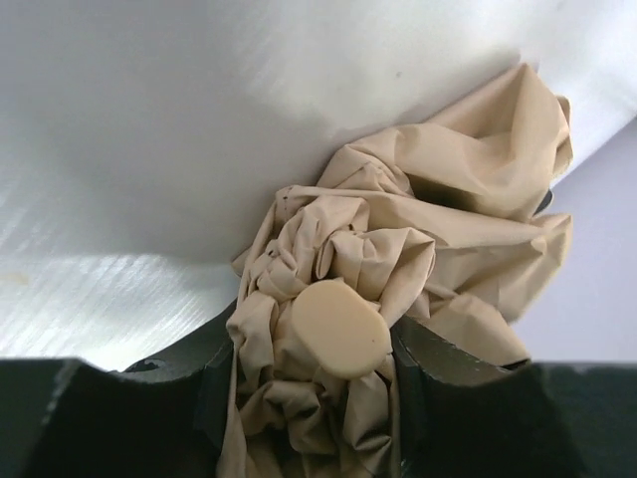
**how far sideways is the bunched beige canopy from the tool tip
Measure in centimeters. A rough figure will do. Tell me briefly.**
Estimate: 5 cm to the right.

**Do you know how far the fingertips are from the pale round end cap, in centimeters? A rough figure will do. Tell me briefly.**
I'd put it at 6 cm.

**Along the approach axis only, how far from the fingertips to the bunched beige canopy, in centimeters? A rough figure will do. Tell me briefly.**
The bunched beige canopy is 2 cm ahead.

